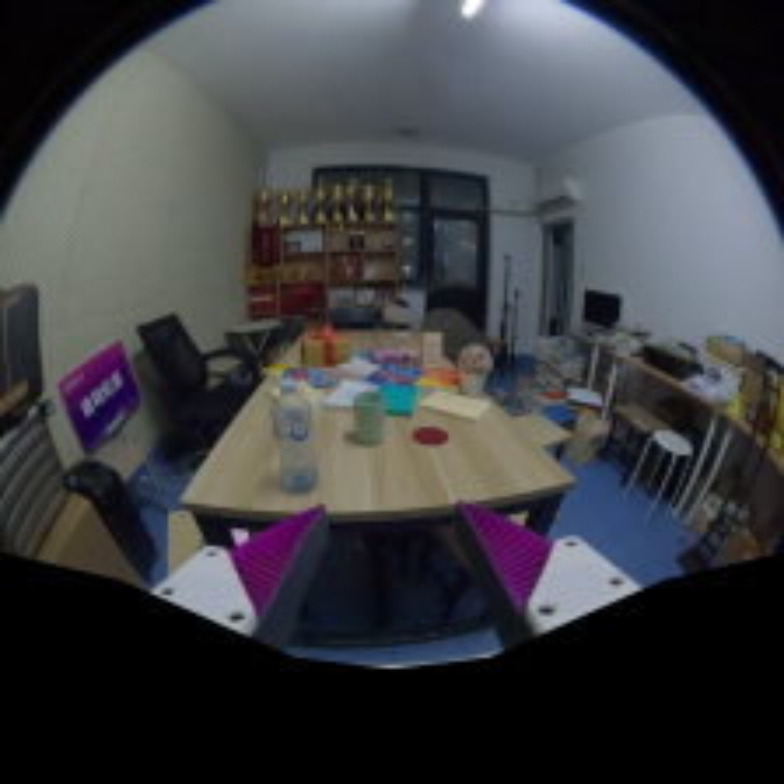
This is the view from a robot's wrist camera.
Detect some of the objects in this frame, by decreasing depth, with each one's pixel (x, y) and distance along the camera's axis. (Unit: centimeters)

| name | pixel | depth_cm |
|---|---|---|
| wooden bookshelf | [313, 260] | 344.4 |
| black office chair | [358, 316] | 294.8 |
| white air conditioner | [558, 194] | 264.9 |
| black computer monitor | [600, 309] | 248.3 |
| brown paper bag | [589, 432] | 177.4 |
| black office chair | [197, 414] | 139.9 |
| gold gift box | [316, 351] | 123.4 |
| dark red round coaster | [425, 435] | 76.4 |
| green cup | [369, 407] | 67.4 |
| clear plastic bottle | [292, 418] | 48.6 |

